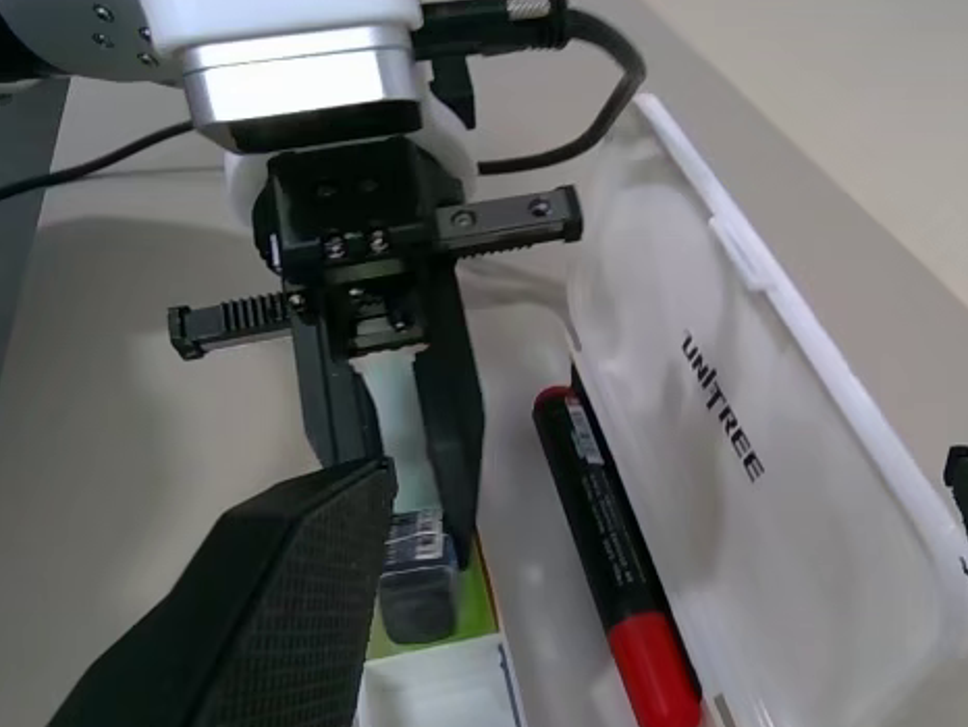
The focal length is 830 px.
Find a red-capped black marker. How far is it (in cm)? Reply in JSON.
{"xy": [609, 553], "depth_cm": 23.1}
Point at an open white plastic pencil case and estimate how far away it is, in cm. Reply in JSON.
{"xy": [823, 530], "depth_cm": 17.5}
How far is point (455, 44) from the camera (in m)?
0.176
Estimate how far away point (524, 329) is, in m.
0.312
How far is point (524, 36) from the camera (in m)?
0.187
